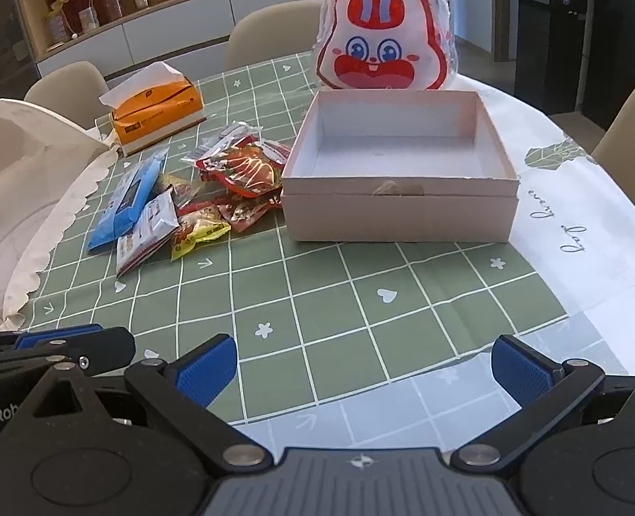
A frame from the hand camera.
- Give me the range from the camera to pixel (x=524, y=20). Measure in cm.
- 185.8 cm
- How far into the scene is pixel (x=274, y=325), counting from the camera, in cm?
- 31.0 cm
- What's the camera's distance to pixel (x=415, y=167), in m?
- 0.435 m
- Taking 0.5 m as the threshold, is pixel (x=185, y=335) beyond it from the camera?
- no
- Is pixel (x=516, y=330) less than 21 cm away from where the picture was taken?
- no
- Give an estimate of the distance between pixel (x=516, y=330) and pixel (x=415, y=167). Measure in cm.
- 23.4 cm
